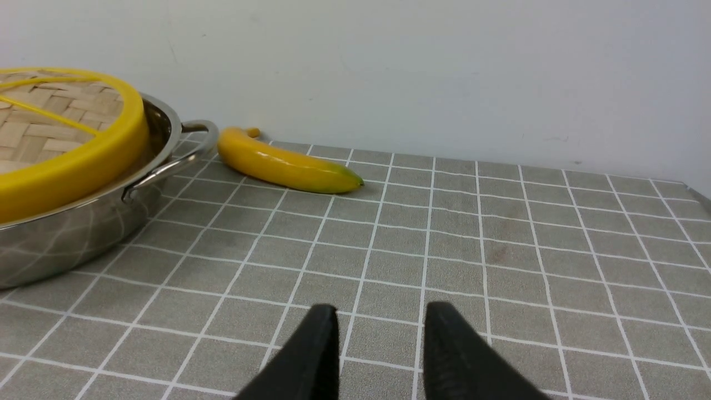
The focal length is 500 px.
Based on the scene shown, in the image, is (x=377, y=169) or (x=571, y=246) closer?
(x=571, y=246)

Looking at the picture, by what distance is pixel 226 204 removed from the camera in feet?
1.526

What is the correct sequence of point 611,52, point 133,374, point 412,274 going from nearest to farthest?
point 133,374 → point 412,274 → point 611,52

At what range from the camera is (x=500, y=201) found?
18.82 inches

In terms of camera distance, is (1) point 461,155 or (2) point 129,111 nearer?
(2) point 129,111

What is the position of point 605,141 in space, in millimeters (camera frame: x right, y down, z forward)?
(253, -71, 535)

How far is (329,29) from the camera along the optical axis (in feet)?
1.653

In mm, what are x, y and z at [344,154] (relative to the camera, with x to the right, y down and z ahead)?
(-24, -60, 558)

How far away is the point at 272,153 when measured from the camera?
0.476 meters

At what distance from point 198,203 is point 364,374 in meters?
0.248

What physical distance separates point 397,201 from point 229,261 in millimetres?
165

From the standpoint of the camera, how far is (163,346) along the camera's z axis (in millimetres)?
322

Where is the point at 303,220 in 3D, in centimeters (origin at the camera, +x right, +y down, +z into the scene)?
(-5.6, 1.0, 44.4)

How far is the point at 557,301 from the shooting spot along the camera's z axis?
362 millimetres

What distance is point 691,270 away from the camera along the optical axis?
1.309 ft

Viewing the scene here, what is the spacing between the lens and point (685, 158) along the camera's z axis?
0.534m

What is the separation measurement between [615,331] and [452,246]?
13.2cm

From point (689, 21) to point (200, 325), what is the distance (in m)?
0.488

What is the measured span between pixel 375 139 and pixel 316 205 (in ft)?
0.461

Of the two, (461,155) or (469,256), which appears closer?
(469,256)

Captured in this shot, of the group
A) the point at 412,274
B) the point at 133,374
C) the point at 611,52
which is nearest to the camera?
the point at 133,374

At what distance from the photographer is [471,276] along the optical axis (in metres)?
0.383

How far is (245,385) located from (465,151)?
1.189 ft
